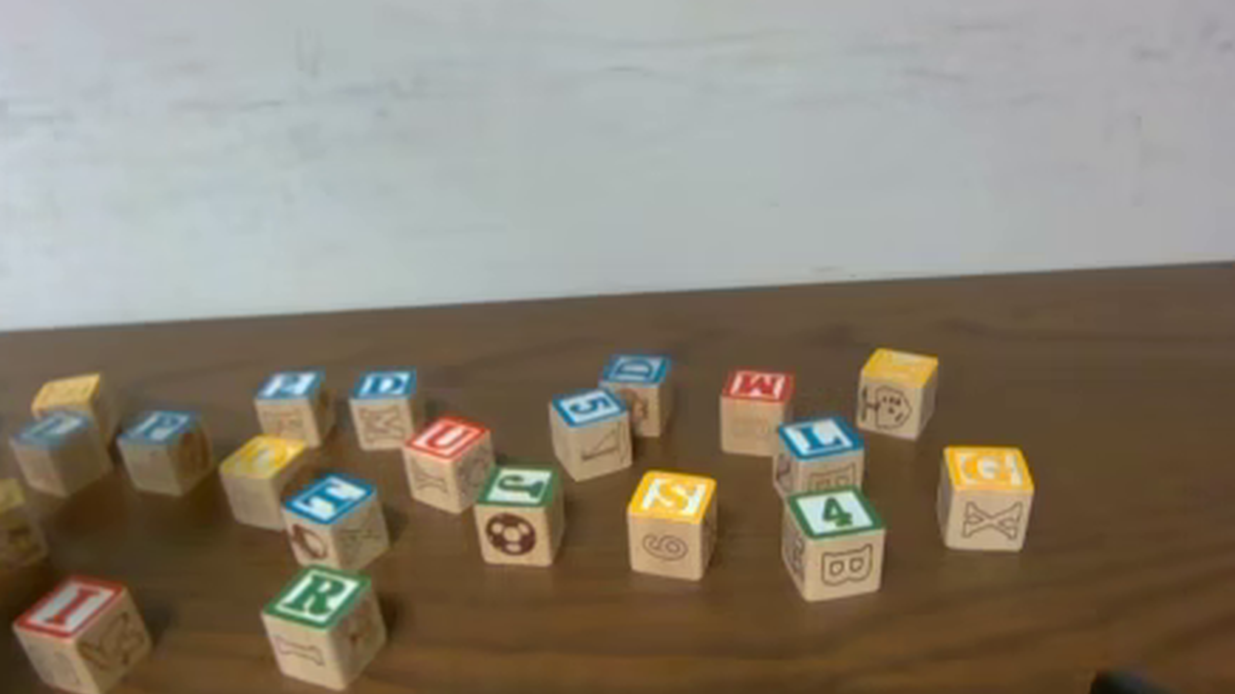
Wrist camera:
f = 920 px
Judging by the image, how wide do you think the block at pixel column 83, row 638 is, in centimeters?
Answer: approx. 4.4 centimeters
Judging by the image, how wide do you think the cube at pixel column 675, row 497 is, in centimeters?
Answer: approx. 3.5 centimeters
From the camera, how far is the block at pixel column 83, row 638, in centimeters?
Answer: approx. 32.7 centimeters
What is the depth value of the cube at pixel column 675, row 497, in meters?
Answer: approx. 0.363 meters
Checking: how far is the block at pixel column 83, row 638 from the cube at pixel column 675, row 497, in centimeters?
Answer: approx. 22.4 centimeters
